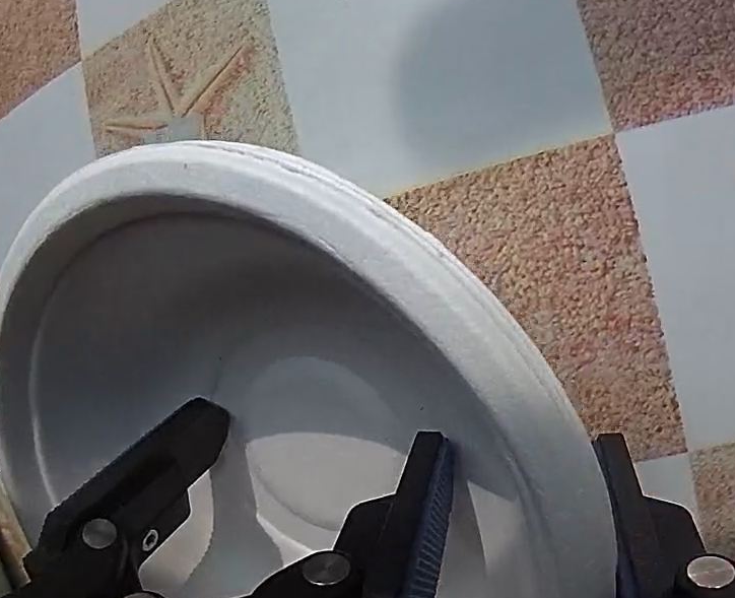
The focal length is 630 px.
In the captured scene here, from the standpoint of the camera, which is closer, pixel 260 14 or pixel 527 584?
pixel 527 584

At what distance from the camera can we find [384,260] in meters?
0.07

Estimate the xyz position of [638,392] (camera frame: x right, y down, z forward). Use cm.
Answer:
(6.5, 2.3, 14.1)

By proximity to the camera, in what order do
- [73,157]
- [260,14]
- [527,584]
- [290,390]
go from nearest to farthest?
1. [527,584]
2. [290,390]
3. [260,14]
4. [73,157]

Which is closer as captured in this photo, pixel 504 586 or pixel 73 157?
pixel 504 586

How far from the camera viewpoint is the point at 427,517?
9.2 centimetres

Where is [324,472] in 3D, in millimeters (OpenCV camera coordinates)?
(-10, 38, 135)

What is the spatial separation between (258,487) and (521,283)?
0.08m

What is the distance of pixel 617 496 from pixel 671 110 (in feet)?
0.29

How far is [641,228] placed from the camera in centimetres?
13.4

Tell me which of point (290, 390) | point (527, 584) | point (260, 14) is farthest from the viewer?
point (260, 14)

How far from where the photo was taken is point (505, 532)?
115 mm

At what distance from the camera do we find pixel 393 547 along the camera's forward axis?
84mm

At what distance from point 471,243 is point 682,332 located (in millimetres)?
56

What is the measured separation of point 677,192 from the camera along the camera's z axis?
0.423 ft

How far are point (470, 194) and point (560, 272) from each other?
29 mm

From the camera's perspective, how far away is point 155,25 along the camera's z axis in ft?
0.59

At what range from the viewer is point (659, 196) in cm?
13.1

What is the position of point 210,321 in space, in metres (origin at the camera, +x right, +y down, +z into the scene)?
(-0.035, 0.005, 0.135)

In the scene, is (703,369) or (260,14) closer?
(703,369)

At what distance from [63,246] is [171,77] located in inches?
3.47

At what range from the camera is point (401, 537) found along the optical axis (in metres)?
0.09
